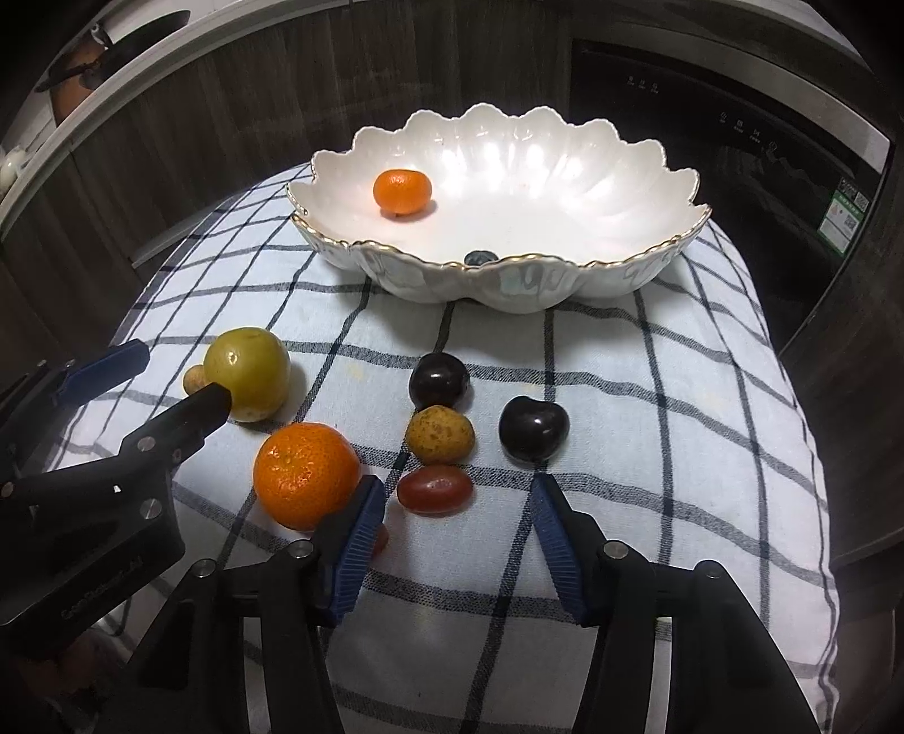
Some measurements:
Sweeping a ruler's edge bottom-to-top across the picture, which object does it meet first, the red grape tomato seen at [434, 490] or the green citrus?
The red grape tomato.
If the gripper were lined up over the green citrus but meant to reach the small mandarin seen at [403, 192], which way should it shift in the image, left or right?
Right.
Going sideways from the left border of the picture to the green citrus, would the path cross the small mandarin seen at [403, 192]'s horizontal position?
No.
If a cord tied at the lens exactly reached the small mandarin seen at [403, 192], would it be too short for the green citrus?
No.
Suppose a fan blew on the larger mandarin seen at [307, 476] from the side that faces away from the centre of the picture. Which way would it get pushed, right or left?
Right.
